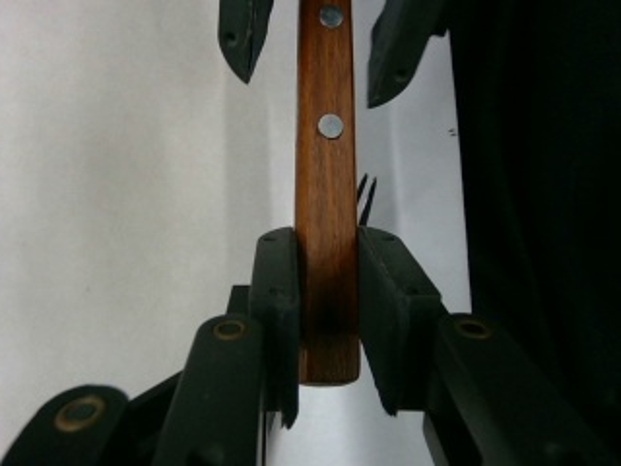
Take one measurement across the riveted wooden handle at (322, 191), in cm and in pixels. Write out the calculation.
Real span ≈ 1.2 cm
Edges: (295, 192), (353, 191)
Span in pixels = √((353 - 295)² + (192 - 191)²) = 58 px
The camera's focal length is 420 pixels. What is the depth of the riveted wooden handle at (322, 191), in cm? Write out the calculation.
Distance = focal length · real span / span in pixels = 420 · 1.2 / 58 = 8.7 cm
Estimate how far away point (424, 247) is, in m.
0.152
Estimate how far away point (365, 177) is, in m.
0.155
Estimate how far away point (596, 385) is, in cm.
18.8
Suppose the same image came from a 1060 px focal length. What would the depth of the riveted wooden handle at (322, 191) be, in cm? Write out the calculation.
Distance = focal length · real span / span in pixels = 1060 · 1.2 / 58 = 21.9 cm
